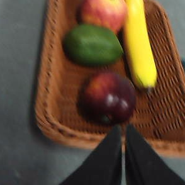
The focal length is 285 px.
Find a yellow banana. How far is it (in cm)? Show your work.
Pixel: (138, 30)
Edge pixels: (123, 28), (146, 24)
Span in pixels = √((146 − 123)² + (28 − 24)²) = 23 px
True span ≈ 3.6 cm
Depth = focal length × true span / span in pixels = 285 × 3.6 / 23 = 44.6 cm
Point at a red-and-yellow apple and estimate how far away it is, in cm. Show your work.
Pixel: (103, 9)
Edge pixels: (84, 1), (125, 15)
Span in pixels = √((125 − 84)² + (15 − 1)²) = 43 px
True span ≈ 6.3 cm
Depth = focal length × true span / span in pixels = 285 × 6.3 / 43 = 41.8 cm
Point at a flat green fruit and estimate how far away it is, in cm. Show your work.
Pixel: (94, 45)
Edge pixels: (63, 45), (121, 45)
Span in pixels = 121 − 63 = 58 px
True span ≈ 7.7 cm
Depth = focal length × true span / span in pixels = 285 × 7.7 / 58 = 37.8 cm
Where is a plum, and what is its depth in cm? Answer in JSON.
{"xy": [108, 97], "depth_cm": 31.6}
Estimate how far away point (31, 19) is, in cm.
42.7
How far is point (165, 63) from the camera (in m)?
0.424
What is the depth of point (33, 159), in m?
0.297
